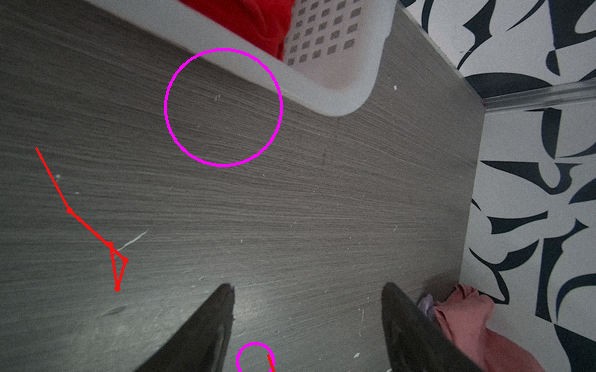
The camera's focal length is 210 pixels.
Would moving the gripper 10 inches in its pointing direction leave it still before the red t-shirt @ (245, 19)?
No
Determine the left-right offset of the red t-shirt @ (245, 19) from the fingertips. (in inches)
Left 1.6 inches
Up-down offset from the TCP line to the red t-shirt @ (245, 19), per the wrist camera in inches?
Up 4.6 inches
